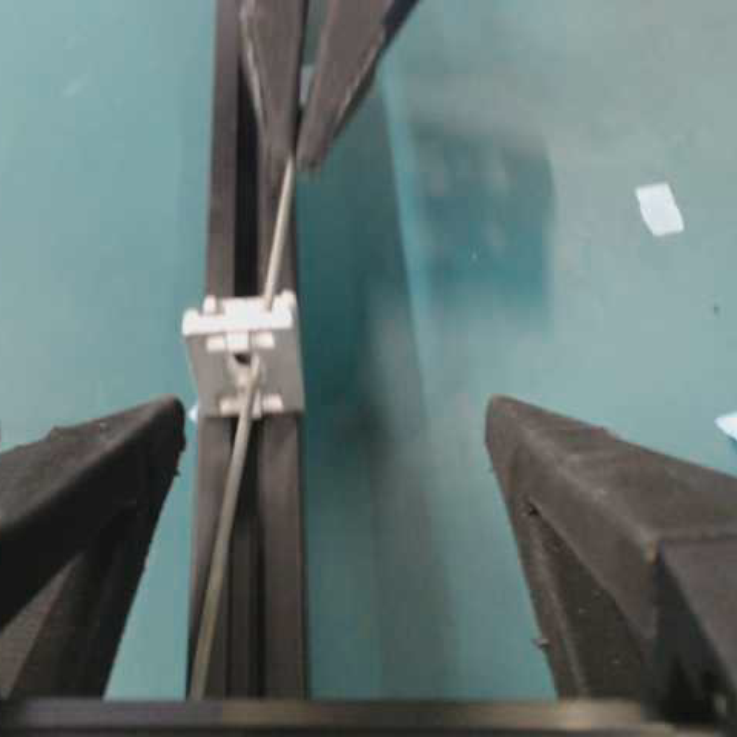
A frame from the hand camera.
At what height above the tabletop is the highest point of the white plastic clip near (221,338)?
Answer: It reaches 6 centimeters.
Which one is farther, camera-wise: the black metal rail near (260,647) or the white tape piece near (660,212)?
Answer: The white tape piece is more distant.
